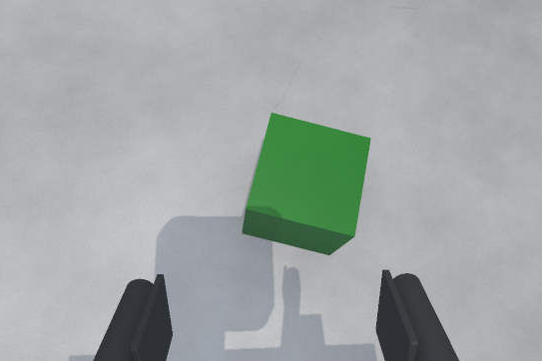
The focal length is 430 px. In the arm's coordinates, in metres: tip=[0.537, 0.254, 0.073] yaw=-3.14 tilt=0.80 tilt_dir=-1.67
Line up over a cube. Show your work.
Cube: pixel (306, 185)
Spot straight below the gripper: (245, 320)
Offset right in the image ≈ 0.021 m
Offset up in the image ≈ 0.047 m
Image right, in the arm's axes = (cos(yaw), sin(yaw)) = (cos(-3.14), sin(-3.14)) = (-1.000, -0.002)
Image up, in the arm's axes = (-sin(yaw), cos(yaw)) = (0.002, -1.000)
Move = offset right × image right + offset up × image up = 0.021 × (-1.000, -0.002) + 0.047 × (0.002, -1.000) = (-0.021, -0.047) m
New position = tip + move = (0.537, 0.254) + (-0.021, -0.047) = (0.516, 0.207) m
Distance to move = √((-0.021)² + (-0.047)²) = 0.051 m
Lined up to begin with (within 0.02 m)? 0.051 ≥ 0.02, so no
